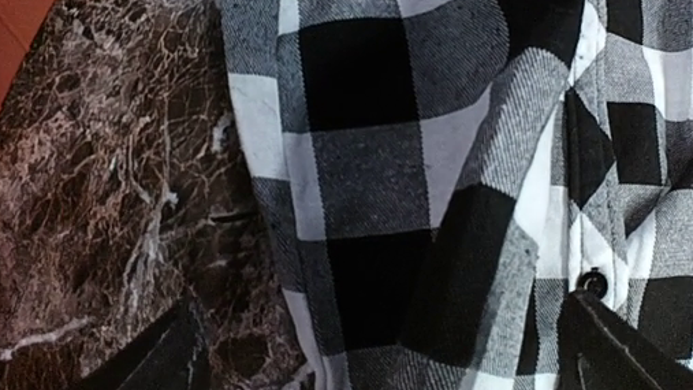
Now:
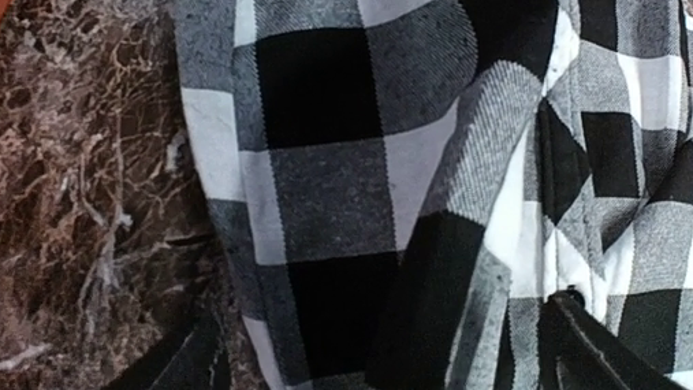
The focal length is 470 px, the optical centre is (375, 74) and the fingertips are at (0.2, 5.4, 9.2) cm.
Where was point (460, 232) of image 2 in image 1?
[493, 203]
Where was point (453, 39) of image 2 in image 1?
[486, 28]
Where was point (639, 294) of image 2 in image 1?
[659, 279]
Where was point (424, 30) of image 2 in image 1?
[459, 20]
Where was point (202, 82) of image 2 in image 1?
[249, 68]
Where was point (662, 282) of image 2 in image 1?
[682, 268]
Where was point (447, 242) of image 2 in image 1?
[481, 212]
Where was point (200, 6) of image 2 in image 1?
out of view
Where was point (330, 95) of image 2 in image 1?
[369, 81]
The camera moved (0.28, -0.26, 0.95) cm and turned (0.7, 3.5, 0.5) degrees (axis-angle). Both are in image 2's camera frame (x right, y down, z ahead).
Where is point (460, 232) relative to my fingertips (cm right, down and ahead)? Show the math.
Match in image 1: (493, 203)
Lens distortion: small
Without the rotation = (493, 203) rotated by (-0.7, -3.5, -0.5) degrees = (464, 207)
Shift in y = 207 − 232 = -25 px
Pixels from centre = 207 − 74 = 133 px
Depth = (focal length × move down − pixels from centre × move ahead) ÷ shift = (470 × (-0.26) − 133 × 0.95) ÷ (-25) = (-122.2 − 126.35) ÷ (-25) = -248.55 ÷ (-25) = 9.9 cm
Right of the camera ≈ 1.9 cm
Down from the camera ≈ 3.5 cm
From the fingertips = (right, down, depth) − fingertips = (1.9, 3.5, 9.9) − (0.2, 5.4, 9.2) = (1.7, -1.9, 0.7) cm
Between the fingers? maybe
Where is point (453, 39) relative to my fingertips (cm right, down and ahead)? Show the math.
Match in image 1: (486, 28)
Lens distortion: small
Without the rotation = (486, 28) rotated by (-0.7, -3.5, -0.5) degrees = (456, 33)
Shift in y = 33 − 39 = -6 px, too small to triangulate
Depth by eye ≈ 14.6 cm
Right of the camera = (x − centre x) × depth ÷ focal length = (453 − 375) × 14.6 ÷ 470 = 2.4 cm
Down from the camera = (y − centre y) × depth ÷ focal length = (39 − 74) × 14.6 ÷ 470 = -1.1 cm
From the fingertips = (right, down, depth) − fingertips = (2.4, -1.1, 14.6) − (0.2, 5.4, 9.2) = (2.2, -6.5, 5.4) cm
Between the fingers? no
